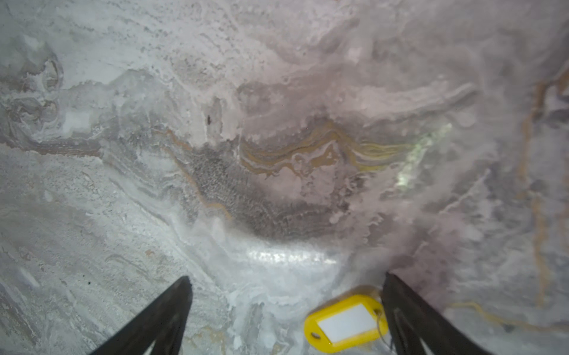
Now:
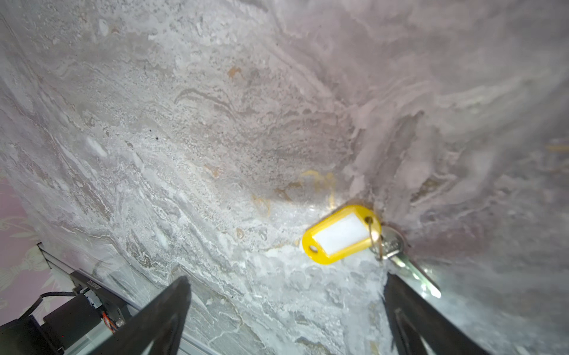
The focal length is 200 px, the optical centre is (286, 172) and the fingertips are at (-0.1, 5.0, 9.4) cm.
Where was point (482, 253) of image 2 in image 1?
out of view
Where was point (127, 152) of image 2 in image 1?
[61, 287]
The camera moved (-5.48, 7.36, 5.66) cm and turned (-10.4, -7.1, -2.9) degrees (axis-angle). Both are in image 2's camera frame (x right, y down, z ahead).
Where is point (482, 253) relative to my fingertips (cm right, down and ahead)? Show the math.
Same point in image 1: out of view, so can't triangulate
Estimated depth ≈ 8.4 cm
Right of the camera ≈ 8.3 cm
Down from the camera ≈ 3.2 cm
From the fingertips = (right, down, depth) − fingertips = (8.3, 3.2, 8.4) − (-0.1, 5.0, 9.4) = (8.4, -1.8, -1.0) cm
Between the fingers? no
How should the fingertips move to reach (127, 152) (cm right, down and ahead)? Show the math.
Same point in image 1: (61, 287)
Lens distortion: small, but non-square pixels can throw off triangulation
Estimated depth ≈ 18.2 cm
Right of the camera = (x − centre x) × depth ÷ focal length = (127 − 286) × 18.2 ÷ 200 = -14.5 cm
Down from the camera = (y − centre y) × depth ÷ focal length = (152 − 172) × 18.2 ÷ 200 = -1.8 cm
From the fingertips = (right, down, depth) − fingertips = (-14.5, -1.8, 18.2) − (-0.1, 5.0, 9.4) = (-14.4, -6.8, 8.8) cm
Between the fingers? no
